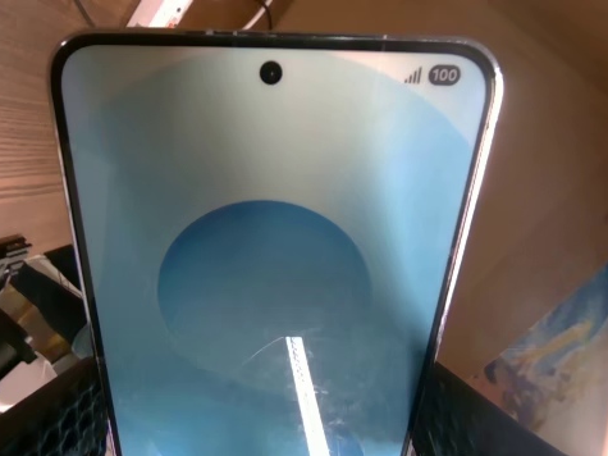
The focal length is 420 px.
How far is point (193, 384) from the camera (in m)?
0.090
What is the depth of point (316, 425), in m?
0.093
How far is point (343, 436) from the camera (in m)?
0.094
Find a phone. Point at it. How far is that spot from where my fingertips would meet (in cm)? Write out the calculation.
Where the fingertips would meet: pixel (259, 378), depth ~ 9.5 cm
Phone: pixel (275, 154), depth ~ 7.1 cm
Forward = object depth - fingertip depth = 7.1 - 9.5 = -2.4 cm
Right of the fingertips ~ 0.3 cm
Down from the fingertips ~ -4.7 cm
Total distance = sqrt(forward**2 + right**2 + down**2) = sqrt((-2.4)**2 + 0.3**2 + (-4.7)**2) = 5.3 cm
